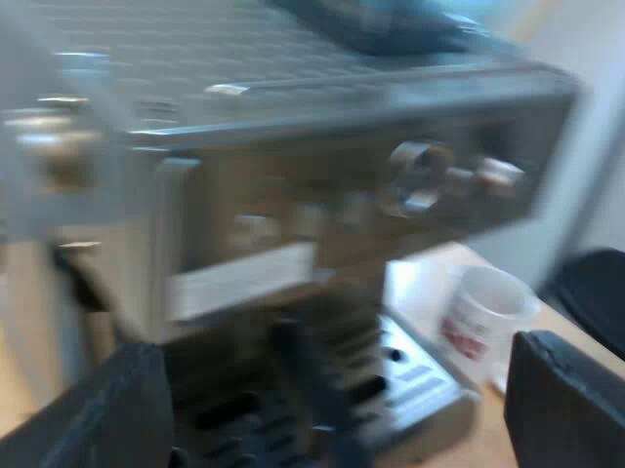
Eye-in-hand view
1. From the camera's point of view, how much farther is the spot at (353, 245) than the spot at (187, 318)?
4.5 centimetres
2. Between the espresso machine at (321, 156) and the spot at (179, 95), how far is it? If something is missing from the image, reply "not visible".
6.3 centimetres
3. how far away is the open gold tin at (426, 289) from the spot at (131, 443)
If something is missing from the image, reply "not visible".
not visible
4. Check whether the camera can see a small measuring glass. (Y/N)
N
5. Give a pixel on a mug, and its distance along the optical axis in cm. If something is missing from the image, reply "not visible".
(479, 317), 55.7 centimetres
6. Find out if the spot at (251, 380) is farther than 20 centimetres from the camera
(Y/N)
Y
